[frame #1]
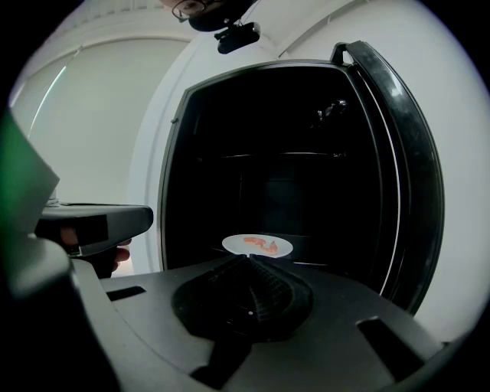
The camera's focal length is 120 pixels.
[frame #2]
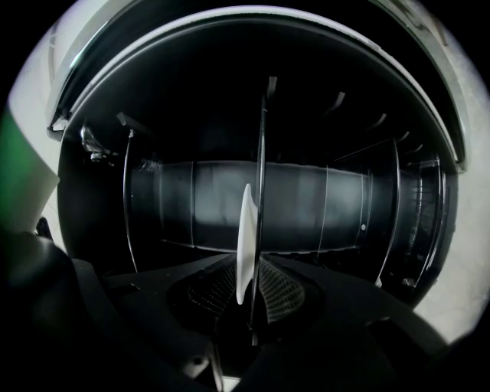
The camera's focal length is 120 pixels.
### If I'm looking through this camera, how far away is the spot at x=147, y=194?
34.2 centimeters

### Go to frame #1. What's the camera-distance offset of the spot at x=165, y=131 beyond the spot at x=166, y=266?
35.2 centimeters

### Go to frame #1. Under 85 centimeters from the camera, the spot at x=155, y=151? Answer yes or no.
Yes

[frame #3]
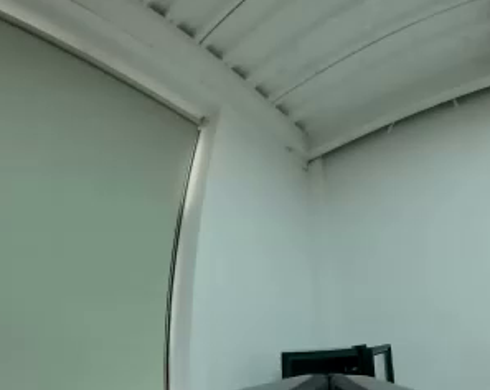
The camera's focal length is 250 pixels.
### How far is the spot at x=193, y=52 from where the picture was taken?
183.0 centimeters

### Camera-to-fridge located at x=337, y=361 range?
95.7 centimeters

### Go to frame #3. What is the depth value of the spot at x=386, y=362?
102.1 centimeters

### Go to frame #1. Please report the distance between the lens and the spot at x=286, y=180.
44.8 centimeters

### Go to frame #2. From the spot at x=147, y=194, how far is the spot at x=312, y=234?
58.8 centimeters

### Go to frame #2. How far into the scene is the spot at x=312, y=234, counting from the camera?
34.4 centimeters

